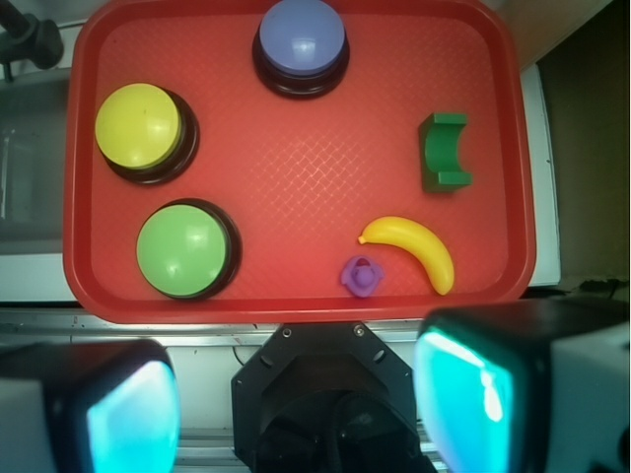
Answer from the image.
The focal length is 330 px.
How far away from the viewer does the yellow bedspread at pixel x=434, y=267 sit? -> yellow bedspread not found
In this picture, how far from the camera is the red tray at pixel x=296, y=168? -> 28.9 cm
